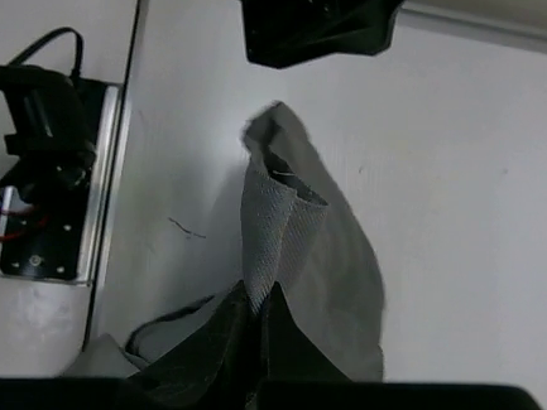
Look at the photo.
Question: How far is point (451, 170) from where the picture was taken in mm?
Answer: About 551 millimetres

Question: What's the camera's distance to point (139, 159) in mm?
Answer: About 498 millimetres

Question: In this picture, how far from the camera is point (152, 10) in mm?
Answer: About 529 millimetres

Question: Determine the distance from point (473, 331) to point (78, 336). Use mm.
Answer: About 398 millimetres

